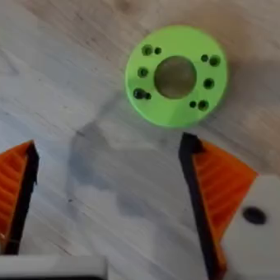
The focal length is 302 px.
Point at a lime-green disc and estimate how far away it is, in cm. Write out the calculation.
Location: (176, 76)
Opposite edges: (139, 113), (213, 40)
Size in the image = sqrt((213 - 139)^2 + (113 - 40)^2) = 104 px
Real size ≈ 9.2 cm
Distance = focal length * real size / size in the image = 302 * 9.2 / 104 = 26.7 cm
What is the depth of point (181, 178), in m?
0.309
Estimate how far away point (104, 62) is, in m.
0.306
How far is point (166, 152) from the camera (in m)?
0.308
